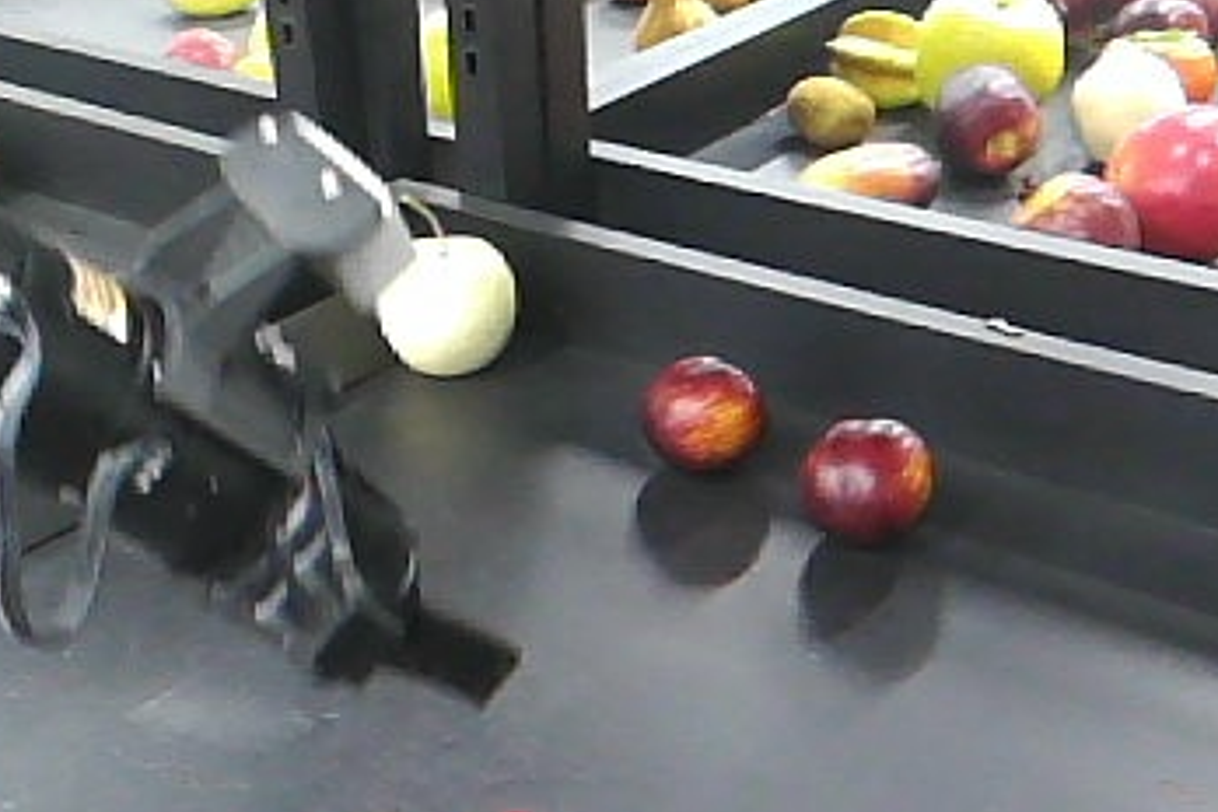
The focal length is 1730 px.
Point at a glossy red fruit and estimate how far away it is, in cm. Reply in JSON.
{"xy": [866, 477], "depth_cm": 80.1}
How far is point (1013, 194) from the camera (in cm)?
121.1
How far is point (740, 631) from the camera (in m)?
0.773
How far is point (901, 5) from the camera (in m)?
1.478
